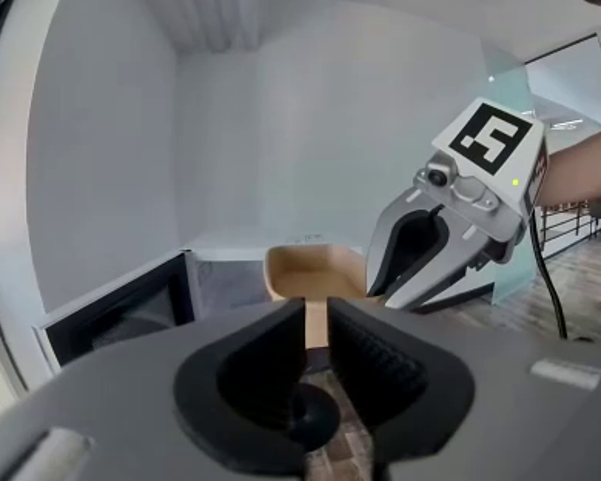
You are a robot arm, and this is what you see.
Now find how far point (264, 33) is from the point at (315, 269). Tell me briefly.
Somewhere around 166.9 cm.
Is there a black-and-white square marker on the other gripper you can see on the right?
Yes, there is.
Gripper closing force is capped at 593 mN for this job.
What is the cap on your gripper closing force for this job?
593 mN
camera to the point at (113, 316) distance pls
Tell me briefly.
That's 32.2 cm.
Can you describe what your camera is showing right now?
My gripper's dark fingers are in the foreground, with a tan open container ahead, another gripper bearing a black-and-white marker on the right, and pale walls behind.
